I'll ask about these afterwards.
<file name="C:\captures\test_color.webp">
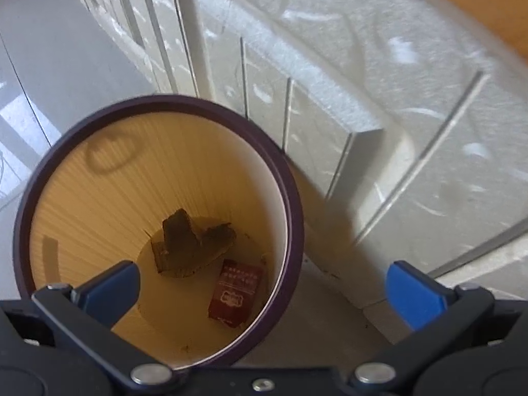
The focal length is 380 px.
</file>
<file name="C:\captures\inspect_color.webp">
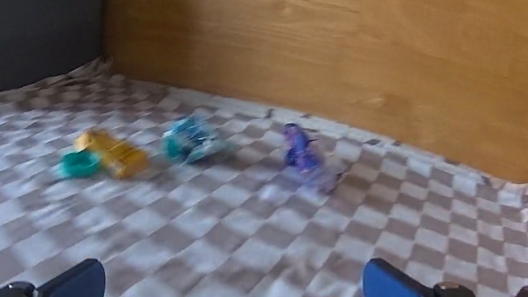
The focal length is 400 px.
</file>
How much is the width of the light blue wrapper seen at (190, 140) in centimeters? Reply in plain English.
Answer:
Maybe 7.5 centimetres.
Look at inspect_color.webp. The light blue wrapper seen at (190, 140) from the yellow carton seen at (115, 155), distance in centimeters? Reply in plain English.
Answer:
I get 10.4 centimetres.
